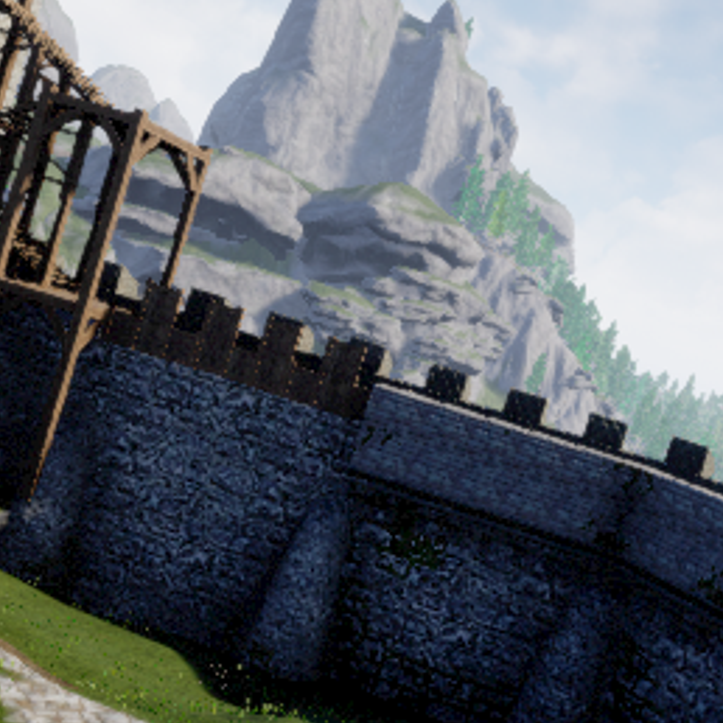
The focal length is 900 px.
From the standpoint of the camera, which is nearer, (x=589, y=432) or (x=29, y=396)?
(x=589, y=432)

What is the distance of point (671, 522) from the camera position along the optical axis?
74.5ft

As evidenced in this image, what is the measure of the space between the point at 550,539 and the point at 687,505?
442cm

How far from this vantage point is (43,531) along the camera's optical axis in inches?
1156

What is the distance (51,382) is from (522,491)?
15163mm

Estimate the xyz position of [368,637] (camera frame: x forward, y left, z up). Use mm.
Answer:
(27222, -427, -8325)

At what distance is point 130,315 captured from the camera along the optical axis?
30027 millimetres

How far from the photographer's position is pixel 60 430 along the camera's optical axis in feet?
99.0

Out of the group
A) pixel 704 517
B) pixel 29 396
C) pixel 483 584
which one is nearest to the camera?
pixel 704 517

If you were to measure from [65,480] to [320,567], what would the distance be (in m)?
8.38

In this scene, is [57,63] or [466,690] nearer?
[466,690]

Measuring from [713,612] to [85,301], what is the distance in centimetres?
2007

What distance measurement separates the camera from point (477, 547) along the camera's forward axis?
26234mm

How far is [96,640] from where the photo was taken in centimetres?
2465

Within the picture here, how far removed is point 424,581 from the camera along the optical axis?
87.7 feet

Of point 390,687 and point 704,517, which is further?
point 390,687

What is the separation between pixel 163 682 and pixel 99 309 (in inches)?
454

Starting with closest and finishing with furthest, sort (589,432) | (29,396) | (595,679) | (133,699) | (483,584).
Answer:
(133,699)
(595,679)
(483,584)
(589,432)
(29,396)

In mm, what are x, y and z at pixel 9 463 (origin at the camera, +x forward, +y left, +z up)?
(30653, 10208, -3251)

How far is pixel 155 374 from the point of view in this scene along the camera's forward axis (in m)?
29.8

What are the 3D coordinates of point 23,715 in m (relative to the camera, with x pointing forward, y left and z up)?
(17.32, 5.62, -6.27)

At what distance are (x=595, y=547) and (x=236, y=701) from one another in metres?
10.3

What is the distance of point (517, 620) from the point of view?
25.8 m
